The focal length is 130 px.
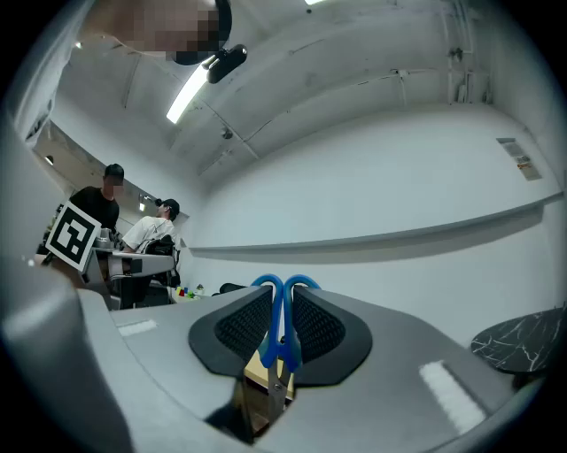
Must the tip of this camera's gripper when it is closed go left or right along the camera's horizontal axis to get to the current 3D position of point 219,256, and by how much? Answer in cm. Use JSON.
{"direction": "left", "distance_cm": 95.6}

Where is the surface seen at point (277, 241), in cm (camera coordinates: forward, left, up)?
(116.0, 6.1, -17.6)

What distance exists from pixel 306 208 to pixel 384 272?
30.61 inches

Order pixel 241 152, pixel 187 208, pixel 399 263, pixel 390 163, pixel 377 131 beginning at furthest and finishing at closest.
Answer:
pixel 187 208 > pixel 241 152 > pixel 377 131 > pixel 390 163 > pixel 399 263

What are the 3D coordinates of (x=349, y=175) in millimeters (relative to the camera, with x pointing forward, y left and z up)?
(1054, -558, 400)

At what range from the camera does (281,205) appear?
1.344m

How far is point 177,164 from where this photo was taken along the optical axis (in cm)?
231.8

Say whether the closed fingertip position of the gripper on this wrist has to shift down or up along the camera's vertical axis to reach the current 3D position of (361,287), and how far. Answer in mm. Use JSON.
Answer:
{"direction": "down", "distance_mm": 403}

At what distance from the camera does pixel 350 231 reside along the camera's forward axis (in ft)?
2.809

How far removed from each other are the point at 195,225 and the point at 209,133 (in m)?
1.858

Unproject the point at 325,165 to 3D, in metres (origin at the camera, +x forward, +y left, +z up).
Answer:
(1.266, -0.414, 0.579)

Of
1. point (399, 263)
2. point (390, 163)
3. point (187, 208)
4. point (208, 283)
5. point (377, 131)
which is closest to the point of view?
point (399, 263)

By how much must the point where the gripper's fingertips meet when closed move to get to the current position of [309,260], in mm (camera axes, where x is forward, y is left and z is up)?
(989, -218, -274)

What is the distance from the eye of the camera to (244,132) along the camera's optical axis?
1892 mm

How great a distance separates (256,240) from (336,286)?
32.95 inches

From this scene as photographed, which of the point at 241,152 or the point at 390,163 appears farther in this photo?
the point at 241,152

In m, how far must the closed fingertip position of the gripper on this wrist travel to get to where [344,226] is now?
0.899

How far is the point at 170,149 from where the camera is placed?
7.189ft

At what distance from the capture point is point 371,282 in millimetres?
772

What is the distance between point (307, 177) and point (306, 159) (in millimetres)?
316

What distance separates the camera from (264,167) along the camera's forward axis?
193.1 centimetres

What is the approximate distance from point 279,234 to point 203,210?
7.501ft

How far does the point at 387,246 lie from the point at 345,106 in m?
1.664

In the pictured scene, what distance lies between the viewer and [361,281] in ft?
2.672

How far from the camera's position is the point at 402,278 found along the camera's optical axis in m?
0.670

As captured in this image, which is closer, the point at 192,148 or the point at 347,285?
the point at 347,285

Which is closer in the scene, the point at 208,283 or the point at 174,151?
the point at 208,283
